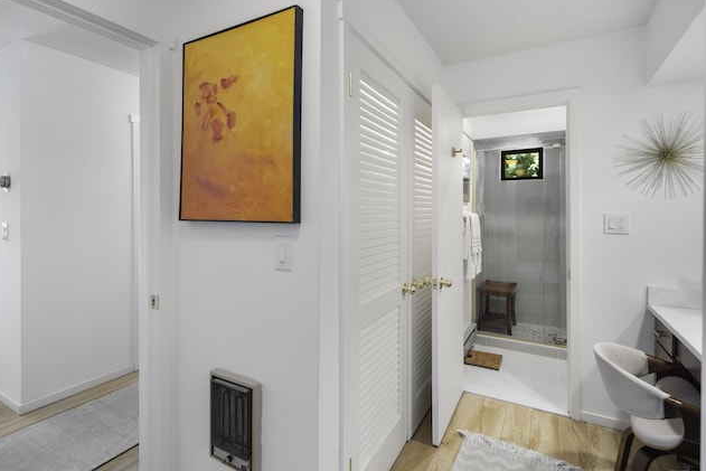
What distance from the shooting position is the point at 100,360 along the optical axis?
275 cm

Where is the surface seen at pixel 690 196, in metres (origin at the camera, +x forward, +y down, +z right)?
(2.08, -0.22, 1.93)

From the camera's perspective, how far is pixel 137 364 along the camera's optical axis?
2946mm

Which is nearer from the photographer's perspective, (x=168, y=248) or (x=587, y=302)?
(x=168, y=248)

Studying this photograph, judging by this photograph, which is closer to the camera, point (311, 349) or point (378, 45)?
point (311, 349)

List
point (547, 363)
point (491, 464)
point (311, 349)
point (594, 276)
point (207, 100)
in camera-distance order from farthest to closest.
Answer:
point (547, 363) → point (594, 276) → point (491, 464) → point (207, 100) → point (311, 349)

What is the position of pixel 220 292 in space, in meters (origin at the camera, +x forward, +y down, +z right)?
(1.42, 0.22, -0.52)

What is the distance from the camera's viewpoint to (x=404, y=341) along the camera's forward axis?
2.01 meters

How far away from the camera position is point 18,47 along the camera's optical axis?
229 cm

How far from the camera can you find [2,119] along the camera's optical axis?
242 cm

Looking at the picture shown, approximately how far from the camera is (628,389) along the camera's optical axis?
4.74 feet

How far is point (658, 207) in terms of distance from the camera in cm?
214

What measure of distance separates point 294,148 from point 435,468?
173 cm

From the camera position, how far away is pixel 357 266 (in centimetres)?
147

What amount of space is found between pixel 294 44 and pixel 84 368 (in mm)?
2812

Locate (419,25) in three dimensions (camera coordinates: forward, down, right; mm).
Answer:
(2123, -1231, 385)

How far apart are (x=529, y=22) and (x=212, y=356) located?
7.96ft

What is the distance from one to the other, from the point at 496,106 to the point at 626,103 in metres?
0.74

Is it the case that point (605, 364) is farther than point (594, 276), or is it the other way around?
point (594, 276)

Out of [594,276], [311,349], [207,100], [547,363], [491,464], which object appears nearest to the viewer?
[311,349]

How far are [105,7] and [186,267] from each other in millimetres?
989

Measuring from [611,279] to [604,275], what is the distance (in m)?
0.04

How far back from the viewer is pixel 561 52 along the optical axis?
235 cm
